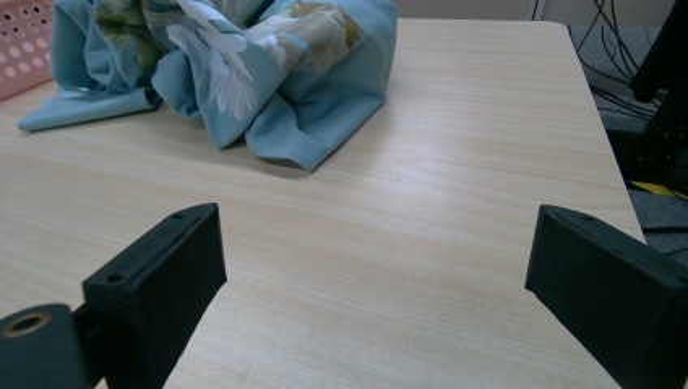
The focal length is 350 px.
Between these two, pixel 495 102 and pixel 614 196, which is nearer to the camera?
pixel 614 196

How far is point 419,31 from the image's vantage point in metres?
0.451

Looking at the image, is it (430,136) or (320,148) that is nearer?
(320,148)

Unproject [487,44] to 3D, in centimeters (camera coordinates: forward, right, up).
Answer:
(39.8, 16.4, 17.0)

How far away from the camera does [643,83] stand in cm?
109.8

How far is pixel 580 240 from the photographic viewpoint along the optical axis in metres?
0.076

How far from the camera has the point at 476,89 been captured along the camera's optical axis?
1.024 feet

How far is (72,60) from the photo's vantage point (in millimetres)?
322

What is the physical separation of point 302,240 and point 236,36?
0.125 meters

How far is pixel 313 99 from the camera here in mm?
271

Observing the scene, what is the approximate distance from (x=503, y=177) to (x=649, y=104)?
1.601m

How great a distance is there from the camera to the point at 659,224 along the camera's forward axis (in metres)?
1.012

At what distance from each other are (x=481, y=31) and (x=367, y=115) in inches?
10.08

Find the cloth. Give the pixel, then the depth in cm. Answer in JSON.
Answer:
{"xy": [236, 65], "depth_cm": 22.1}

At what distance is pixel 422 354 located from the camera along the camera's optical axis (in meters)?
0.141

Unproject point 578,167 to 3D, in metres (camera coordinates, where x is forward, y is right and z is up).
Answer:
(0.219, 0.147, 0.017)

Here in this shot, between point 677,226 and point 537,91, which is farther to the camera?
point 677,226

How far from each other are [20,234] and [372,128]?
23.7 cm
